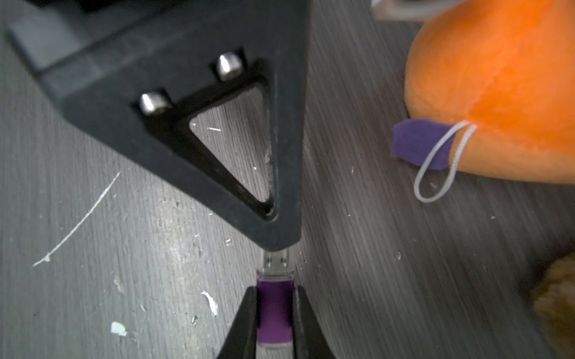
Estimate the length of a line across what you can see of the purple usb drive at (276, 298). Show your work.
Physical size: about 1.5 cm
Opposite edges: (258, 298), (292, 298)
Apparent size = 292 - 258 = 34 px
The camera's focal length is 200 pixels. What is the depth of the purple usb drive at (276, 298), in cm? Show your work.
Distance = focal length * physical size / apparent size = 200 * 1.5 / 34 = 8.8 cm
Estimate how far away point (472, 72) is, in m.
0.08
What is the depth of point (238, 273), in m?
0.13
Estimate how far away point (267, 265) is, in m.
0.09
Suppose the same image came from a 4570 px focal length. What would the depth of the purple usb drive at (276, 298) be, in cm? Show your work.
Distance = focal length * physical size / apparent size = 4570 * 1.5 / 34 = 201.6 cm
